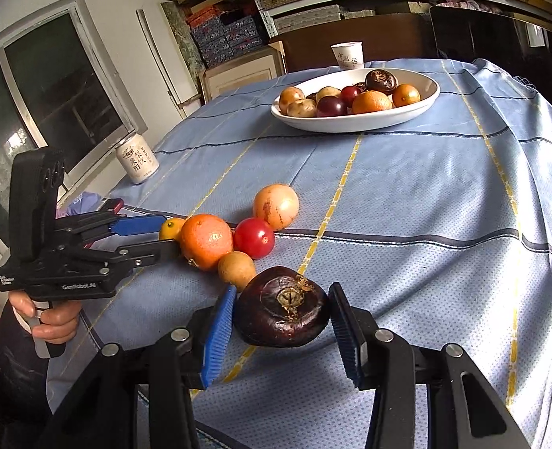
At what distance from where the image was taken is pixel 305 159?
0.268 meters

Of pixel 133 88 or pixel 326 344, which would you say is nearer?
pixel 326 344

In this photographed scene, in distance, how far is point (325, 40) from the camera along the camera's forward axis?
3.486 ft

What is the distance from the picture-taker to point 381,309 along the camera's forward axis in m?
0.128

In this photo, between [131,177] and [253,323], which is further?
[131,177]

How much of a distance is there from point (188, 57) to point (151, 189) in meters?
1.588

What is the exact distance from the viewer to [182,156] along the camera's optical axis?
430 mm

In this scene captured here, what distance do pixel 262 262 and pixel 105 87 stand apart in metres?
1.603

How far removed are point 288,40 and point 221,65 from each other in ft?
1.682

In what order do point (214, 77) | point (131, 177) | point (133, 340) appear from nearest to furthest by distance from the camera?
1. point (133, 340)
2. point (131, 177)
3. point (214, 77)

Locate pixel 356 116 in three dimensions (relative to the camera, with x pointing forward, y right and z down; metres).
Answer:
(0.230, 0.083, -0.113)

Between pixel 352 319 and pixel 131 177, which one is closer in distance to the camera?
pixel 352 319

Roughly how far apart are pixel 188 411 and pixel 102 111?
5.509 feet

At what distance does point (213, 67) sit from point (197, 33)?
0.323m

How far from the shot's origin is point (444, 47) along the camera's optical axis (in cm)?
72.5

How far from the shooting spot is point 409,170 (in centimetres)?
20.2

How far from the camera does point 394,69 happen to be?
34.0 centimetres

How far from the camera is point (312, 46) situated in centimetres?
111.2

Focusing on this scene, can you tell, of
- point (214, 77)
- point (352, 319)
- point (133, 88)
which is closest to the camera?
point (352, 319)

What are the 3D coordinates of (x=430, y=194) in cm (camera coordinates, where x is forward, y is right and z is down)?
(17.3, 12.8, -2.5)

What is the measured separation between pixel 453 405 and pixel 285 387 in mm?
87

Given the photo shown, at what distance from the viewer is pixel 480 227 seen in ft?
0.432

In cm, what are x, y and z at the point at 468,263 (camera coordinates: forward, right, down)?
(11.7, 11.9, 2.4)
